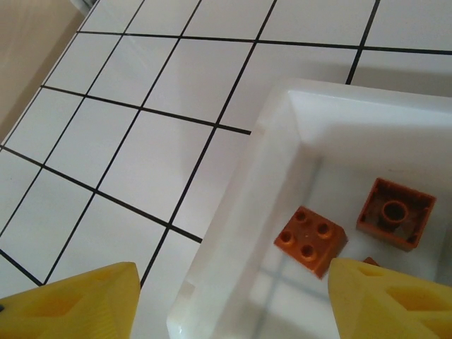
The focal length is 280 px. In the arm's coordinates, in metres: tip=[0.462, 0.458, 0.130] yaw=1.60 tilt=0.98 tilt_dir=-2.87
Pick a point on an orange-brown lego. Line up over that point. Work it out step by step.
Orange-brown lego: pixel (309, 238)
Going straight down, the gripper lands at: (287, 293)
Error right in the image ≈ 0.021 m
Error up in the image ≈ 0.029 m
Image right, in the arm's axes = (cos(yaw), sin(yaw)) = (cos(1.60), sin(1.60)) = (-0.029, 1.000)
Image up, in the arm's axes = (-sin(yaw), cos(yaw)) = (-1.000, -0.029)
Move = error right · image right + error up · image up = 0.021 · (-0.029, 1.000) + 0.029 · (-1.000, -0.029) = (-0.030, 0.020) m
Goal = tip + move = (0.462, 0.458) + (-0.030, 0.020) = (0.432, 0.478) m
Length of the move = √((-0.030)² + 0.020²) = 0.036 m
Lined up before moving (within 0.02 m)? 0.036 ≥ 0.02, so no
